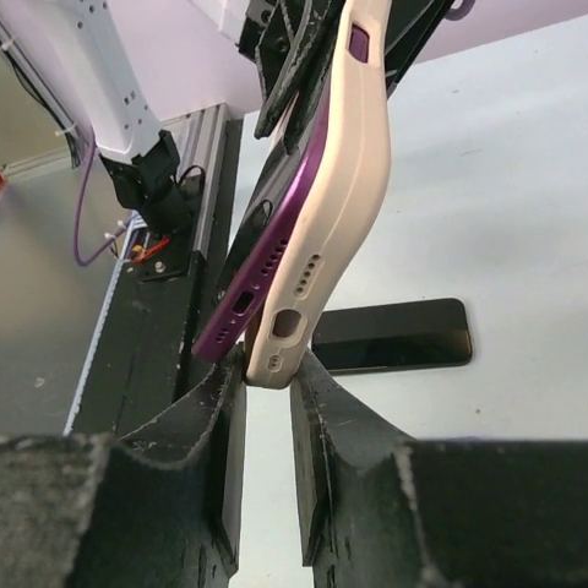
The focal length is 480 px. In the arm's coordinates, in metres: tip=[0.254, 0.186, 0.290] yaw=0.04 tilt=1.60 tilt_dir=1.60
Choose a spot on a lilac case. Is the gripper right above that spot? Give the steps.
Lilac case: at (246, 294)
Spot straight below the gripper: (380, 553)
Error right in the image ≈ 0.006 m, after correcting for the viewing angle (in raw pixels, the point is left of the landing spot)
Error up in the image ≈ -0.009 m, after correcting for the viewing angle (in raw pixels, the point is above the landing spot)
Image right, in the arm's axes = (cos(yaw), sin(yaw)) = (cos(0.04), sin(0.04)) = (0.999, 0.040)
Image up, in the arm's axes = (-sin(yaw), cos(yaw)) = (-0.040, 0.999)
Move = error right × image right + error up × image up = 0.006 × (0.999, 0.040) + (-0.009) × (-0.040, 0.999) = (0.006, -0.009) m
New position = tip + move = (0.254, 0.186) + (0.006, -0.009) = (0.260, 0.177) m
Length of the move = √(0.006² + (-0.009)²) = 0.011 m
Lined up (within 0.02 m)? 0.011 < 0.02, so yes
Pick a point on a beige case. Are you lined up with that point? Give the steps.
Beige case: at (344, 201)
Spot straight below the gripper: (380, 553)
Error right in the image ≈ 0.033 m, after correcting for the viewing angle (in raw pixels, the point is left of the landing spot)
Error up in the image ≈ -0.010 m, after correcting for the viewing angle (in raw pixels, the point is above the landing spot)
Image right, in the arm's axes = (cos(yaw), sin(yaw)) = (cos(0.04), sin(0.04)) = (0.999, 0.040)
Image up, in the arm's axes = (-sin(yaw), cos(yaw)) = (-0.040, 0.999)
Move = error right × image right + error up × image up = 0.033 × (0.999, 0.040) + (-0.010) × (-0.040, 0.999) = (0.033, -0.009) m
New position = tip + move = (0.254, 0.186) + (0.033, -0.009) = (0.287, 0.177) m
Length of the move = √(0.033² + (-0.009)²) = 0.034 m
Lined up (within 0.02 m)? 0.034 ≥ 0.02, so no
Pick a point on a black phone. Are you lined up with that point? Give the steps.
Black phone: at (407, 336)
Spot straight below the gripper: (380, 553)
Error right in the image ≈ 0.051 m
Error up in the image ≈ 0.178 m
Image right, in the arm's axes = (cos(yaw), sin(yaw)) = (cos(0.04), sin(0.04)) = (0.999, 0.040)
Image up, in the arm's axes = (-sin(yaw), cos(yaw)) = (-0.040, 0.999)
Move = error right × image right + error up × image up = 0.051 × (0.999, 0.040) + 0.178 × (-0.040, 0.999) = (0.044, 0.180) m
New position = tip + move = (0.254, 0.186) + (0.044, 0.180) = (0.298, 0.366) m
Length of the move = √(0.044² + 0.180²) = 0.185 m
Lined up (within 0.02 m)? 0.185 ≥ 0.02, so no
